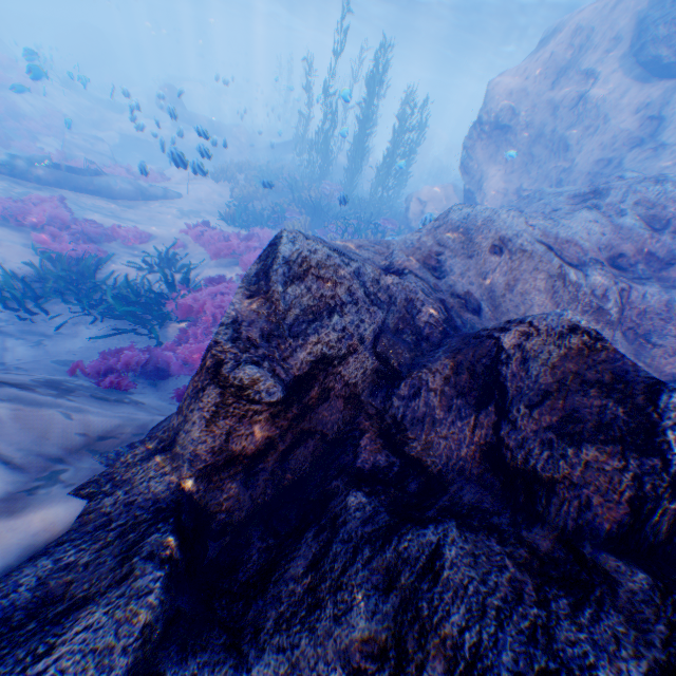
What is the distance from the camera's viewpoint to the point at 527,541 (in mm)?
2078

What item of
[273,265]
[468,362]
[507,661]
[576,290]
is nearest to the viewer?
[507,661]

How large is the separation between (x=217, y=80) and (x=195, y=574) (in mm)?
25786

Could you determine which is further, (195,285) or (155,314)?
(195,285)

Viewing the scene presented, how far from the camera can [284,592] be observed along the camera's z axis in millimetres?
2074

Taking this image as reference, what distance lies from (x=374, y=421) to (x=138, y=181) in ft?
57.1

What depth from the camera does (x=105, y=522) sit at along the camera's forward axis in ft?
7.54

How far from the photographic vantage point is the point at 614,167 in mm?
11016

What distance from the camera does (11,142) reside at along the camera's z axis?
16266mm

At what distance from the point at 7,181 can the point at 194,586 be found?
1506 centimetres

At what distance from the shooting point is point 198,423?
264cm

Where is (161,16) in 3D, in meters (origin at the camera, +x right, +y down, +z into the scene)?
(-27.56, -50.11, 52.66)

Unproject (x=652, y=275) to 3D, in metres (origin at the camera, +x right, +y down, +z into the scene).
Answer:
(5.72, -1.14, 6.15)

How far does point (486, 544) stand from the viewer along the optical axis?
2.10 meters

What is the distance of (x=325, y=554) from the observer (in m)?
2.25

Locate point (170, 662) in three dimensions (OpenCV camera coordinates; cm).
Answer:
(-87, 168, 175)

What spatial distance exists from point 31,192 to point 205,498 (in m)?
14.0

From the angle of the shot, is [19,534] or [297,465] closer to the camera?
[19,534]

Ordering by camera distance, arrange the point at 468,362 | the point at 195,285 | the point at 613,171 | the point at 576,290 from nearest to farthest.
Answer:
1. the point at 468,362
2. the point at 576,290
3. the point at 195,285
4. the point at 613,171

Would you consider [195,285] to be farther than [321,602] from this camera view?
Yes

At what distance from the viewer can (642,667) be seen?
57.2 inches

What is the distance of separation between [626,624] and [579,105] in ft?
51.5

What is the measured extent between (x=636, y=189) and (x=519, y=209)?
2.21 metres
